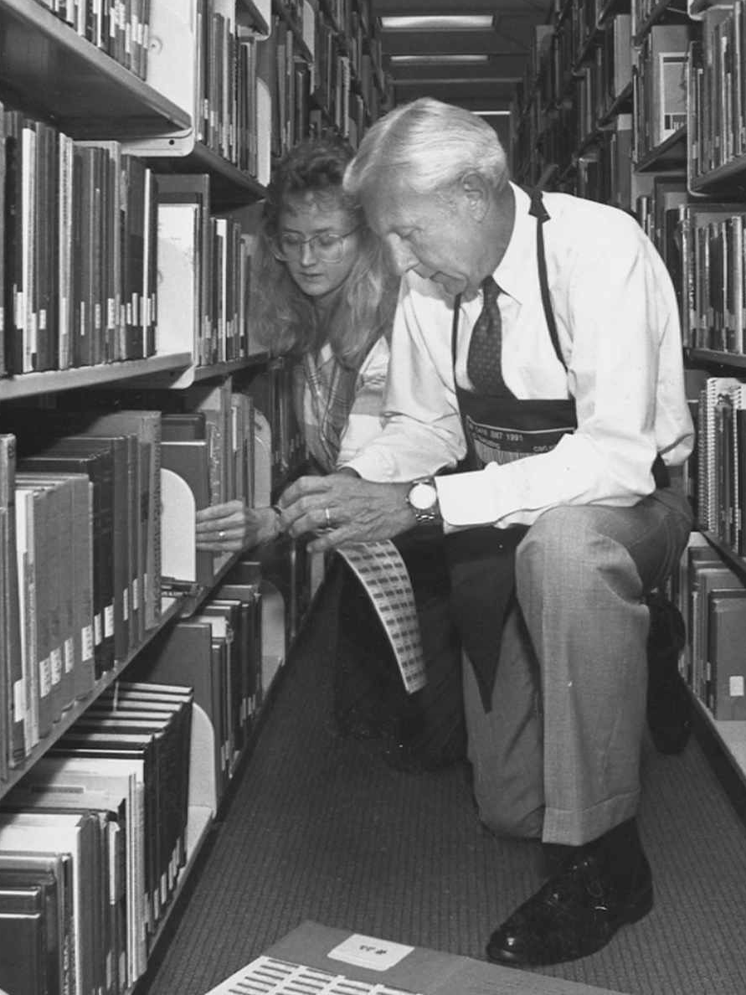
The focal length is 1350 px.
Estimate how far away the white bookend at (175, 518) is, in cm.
186.1
